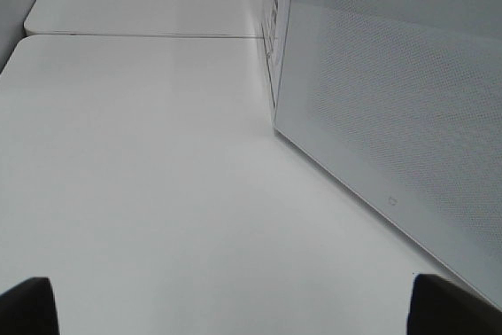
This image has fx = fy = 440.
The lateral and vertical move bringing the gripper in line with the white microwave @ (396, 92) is 13.7 cm right and 2.2 cm up.
